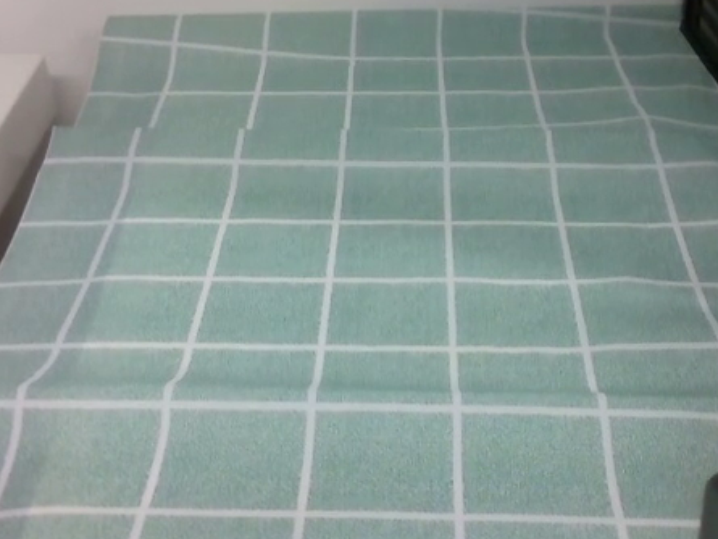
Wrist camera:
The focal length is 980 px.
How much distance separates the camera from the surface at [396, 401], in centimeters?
34.1 centimeters, roughly.

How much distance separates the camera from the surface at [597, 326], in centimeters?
37.1 centimeters, roughly.

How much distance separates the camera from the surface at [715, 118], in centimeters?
49.6 centimeters, roughly.

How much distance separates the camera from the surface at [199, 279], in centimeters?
40.4 centimeters, roughly.

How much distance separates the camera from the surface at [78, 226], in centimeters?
43.8 centimeters, roughly.

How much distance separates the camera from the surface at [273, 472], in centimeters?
31.9 centimeters, roughly.

